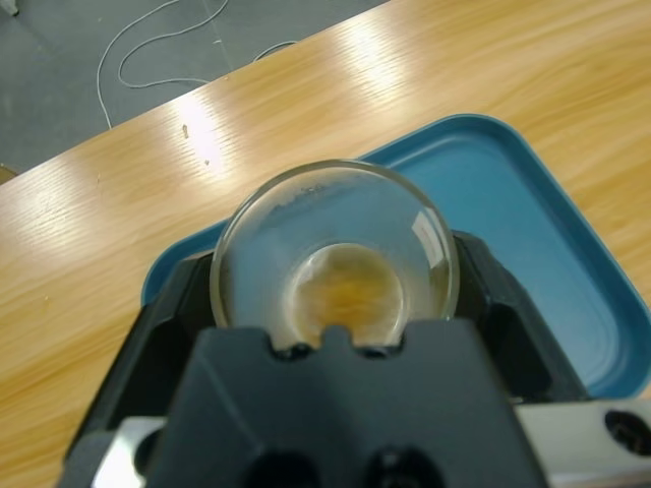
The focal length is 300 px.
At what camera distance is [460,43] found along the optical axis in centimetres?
20.7

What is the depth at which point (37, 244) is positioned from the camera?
0.706ft

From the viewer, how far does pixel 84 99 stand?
4.271ft

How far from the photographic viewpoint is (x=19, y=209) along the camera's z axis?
22.6 cm

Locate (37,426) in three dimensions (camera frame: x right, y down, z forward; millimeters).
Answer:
(-184, 102, 181)

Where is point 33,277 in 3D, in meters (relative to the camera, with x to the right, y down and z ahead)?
(-0.211, 0.009, 0.209)

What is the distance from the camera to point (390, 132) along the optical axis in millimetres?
197

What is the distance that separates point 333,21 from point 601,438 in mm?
1563

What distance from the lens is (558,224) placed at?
16.3 cm

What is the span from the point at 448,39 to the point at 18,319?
355 millimetres

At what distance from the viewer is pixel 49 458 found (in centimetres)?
17.4

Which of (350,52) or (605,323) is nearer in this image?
(605,323)

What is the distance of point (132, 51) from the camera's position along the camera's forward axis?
134.4 cm

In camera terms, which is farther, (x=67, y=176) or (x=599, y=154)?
(x=67, y=176)

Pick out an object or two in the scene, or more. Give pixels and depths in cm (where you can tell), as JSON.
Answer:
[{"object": "tray", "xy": [528, 203], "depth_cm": 17.0}, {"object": "clear glass", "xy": [336, 248]}]

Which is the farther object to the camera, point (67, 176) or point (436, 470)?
point (67, 176)

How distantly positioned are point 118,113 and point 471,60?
1.527 metres

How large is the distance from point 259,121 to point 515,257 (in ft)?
0.611
